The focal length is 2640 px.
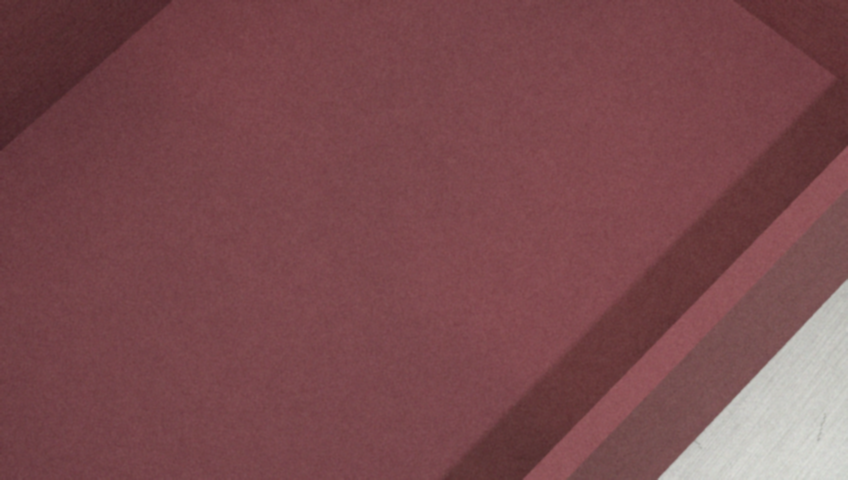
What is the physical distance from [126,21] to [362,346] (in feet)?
0.34

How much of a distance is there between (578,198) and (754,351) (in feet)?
0.21

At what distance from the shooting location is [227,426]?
0.60m

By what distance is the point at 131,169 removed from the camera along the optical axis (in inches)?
25.04

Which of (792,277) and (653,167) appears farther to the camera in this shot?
(653,167)

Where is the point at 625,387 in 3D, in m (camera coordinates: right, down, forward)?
(0.041, 0.030, 0.540)

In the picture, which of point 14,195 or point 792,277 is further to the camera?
point 14,195

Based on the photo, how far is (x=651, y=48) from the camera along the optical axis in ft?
2.14

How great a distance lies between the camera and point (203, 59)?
0.65 meters

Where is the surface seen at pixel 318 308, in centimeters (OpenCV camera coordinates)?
(-2.5, 1.6, 61.9)

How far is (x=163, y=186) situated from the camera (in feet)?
2.08

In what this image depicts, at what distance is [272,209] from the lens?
0.63m

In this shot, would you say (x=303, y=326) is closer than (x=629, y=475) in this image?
No

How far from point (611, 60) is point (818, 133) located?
0.05m

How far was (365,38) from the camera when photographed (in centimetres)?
65.4

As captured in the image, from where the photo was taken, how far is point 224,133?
641 millimetres

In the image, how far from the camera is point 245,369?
0.61 m

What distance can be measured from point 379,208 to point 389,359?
4.0cm

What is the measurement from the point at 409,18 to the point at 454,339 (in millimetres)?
89

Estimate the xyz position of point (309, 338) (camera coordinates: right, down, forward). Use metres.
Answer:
(-0.027, 0.023, 0.616)

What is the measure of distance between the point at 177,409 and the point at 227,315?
0.086 ft
